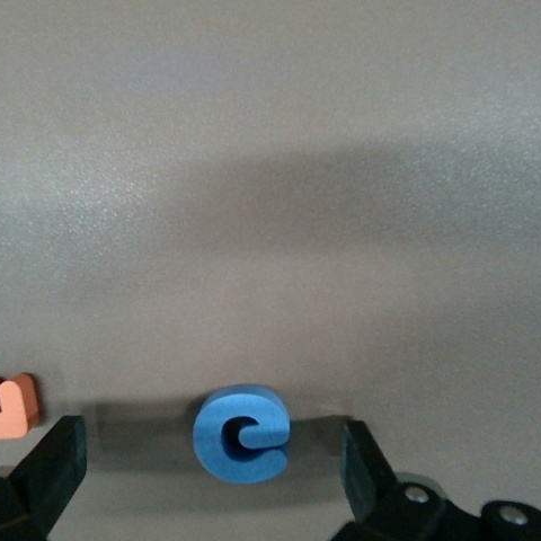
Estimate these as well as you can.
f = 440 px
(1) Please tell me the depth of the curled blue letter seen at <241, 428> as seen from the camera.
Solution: 5.5 in.
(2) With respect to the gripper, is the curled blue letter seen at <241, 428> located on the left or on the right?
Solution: Right.
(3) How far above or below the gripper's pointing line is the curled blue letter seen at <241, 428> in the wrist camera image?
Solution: Up: 0.6 in.
